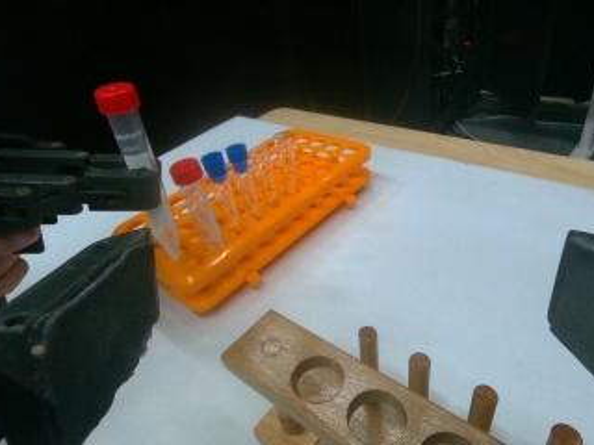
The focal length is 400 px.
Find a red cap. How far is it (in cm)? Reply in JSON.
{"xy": [116, 97], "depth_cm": 20.8}
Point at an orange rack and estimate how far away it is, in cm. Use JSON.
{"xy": [201, 279], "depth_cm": 29.7}
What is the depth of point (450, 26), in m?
1.827
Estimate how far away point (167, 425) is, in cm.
25.4
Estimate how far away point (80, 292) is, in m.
0.064
